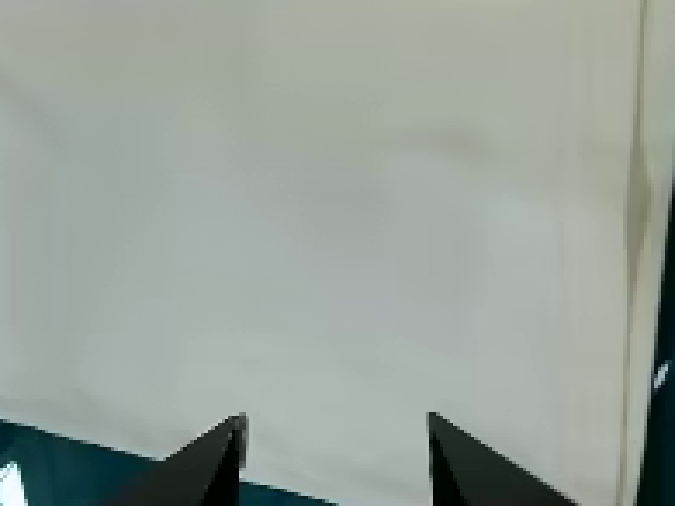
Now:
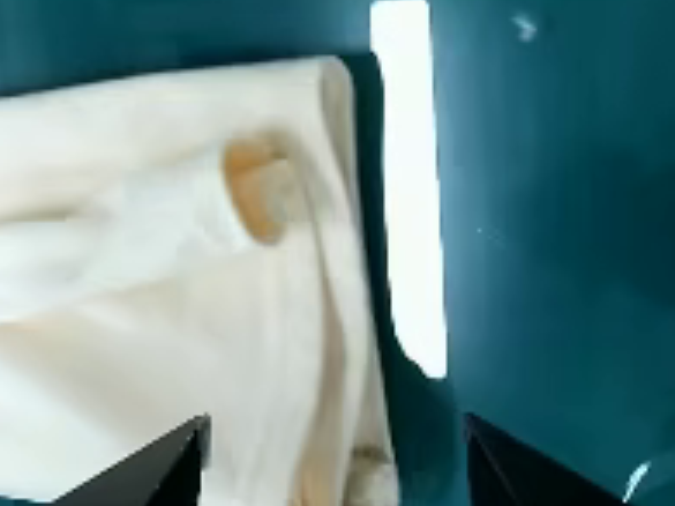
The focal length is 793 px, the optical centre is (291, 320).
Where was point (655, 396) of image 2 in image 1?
out of view
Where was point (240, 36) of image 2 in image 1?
out of view
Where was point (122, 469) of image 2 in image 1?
on the gripper
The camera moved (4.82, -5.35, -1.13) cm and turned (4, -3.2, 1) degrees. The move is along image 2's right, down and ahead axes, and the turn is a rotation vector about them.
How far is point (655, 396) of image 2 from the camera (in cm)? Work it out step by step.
In image 1: out of view, so can't triangulate
Depth: about 23.5 cm
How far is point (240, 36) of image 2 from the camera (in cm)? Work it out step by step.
In image 1: out of view, so can't triangulate
Depth: about 25.4 cm
